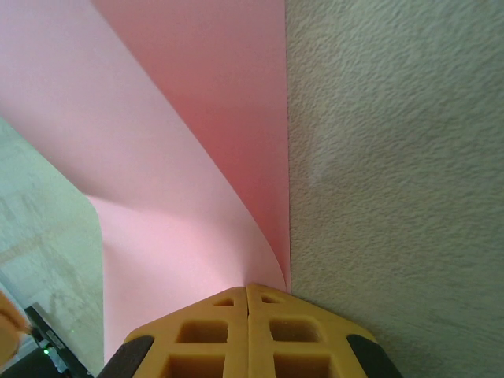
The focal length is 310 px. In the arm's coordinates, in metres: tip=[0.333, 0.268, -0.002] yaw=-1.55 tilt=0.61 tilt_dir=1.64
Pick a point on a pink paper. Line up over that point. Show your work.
Pink paper: at (183, 239)
Where the gripper would land: (252, 299)
Gap right in the image ≈ -0.028 m
Gap up in the image ≈ 0.011 m
Image right, in the arm's axes = (cos(yaw), sin(yaw)) = (cos(-1.55), sin(-1.55)) = (0.021, -1.000)
Image up, in the arm's axes = (-sin(yaw), cos(yaw)) = (1.000, 0.021)
Move = gap right × image right + gap up × image up = -0.028 × (0.021, -1.000) + 0.011 × (1.000, 0.021) = (0.010, 0.028) m
Target = tip + move = (0.333, 0.268) + (0.010, 0.028) = (0.343, 0.296) m
Length of the move = √(0.010² + 0.028²) = 0.030 m
Lined up already (within 0.02 m)? 0.030 ≥ 0.02, so no
